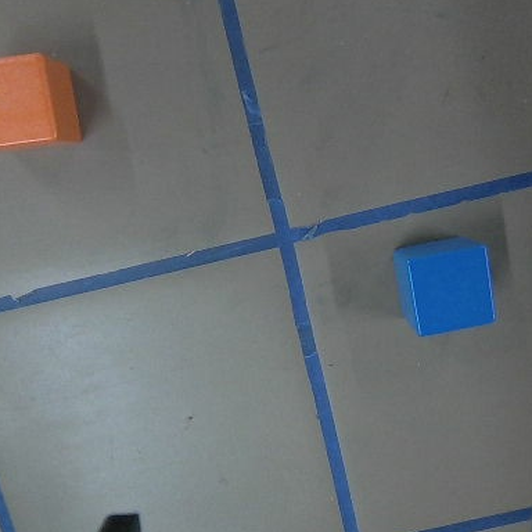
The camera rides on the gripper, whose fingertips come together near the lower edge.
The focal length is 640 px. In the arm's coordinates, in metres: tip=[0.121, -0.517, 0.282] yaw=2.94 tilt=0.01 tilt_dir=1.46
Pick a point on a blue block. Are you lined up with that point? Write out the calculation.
Blue block: pixel (444, 277)
Where the gripper would land: (303, 324)
Offset right in the image ~ 0.084 m
Offset up in the image ~ 0.035 m
Image right, in the arm's axes = (cos(yaw), sin(yaw)) = (cos(2.94), sin(2.94)) = (-0.980, 0.200)
Image up, in the arm's axes = (-sin(yaw), cos(yaw)) = (-0.200, -0.980)
Move = offset right * image right + offset up * image up = 0.084 * (-0.980, 0.200) + 0.035 * (-0.200, -0.980) = (-0.089, -0.018) m
New position = tip + move = (0.121, -0.517) + (-0.089, -0.018) = (0.032, -0.535) m
Distance to move = sqrt((-0.089)**2 + (-0.018)**2) = 0.091 m
Lined up (within 0.02 m)? 0.091 >= 0.02, so no
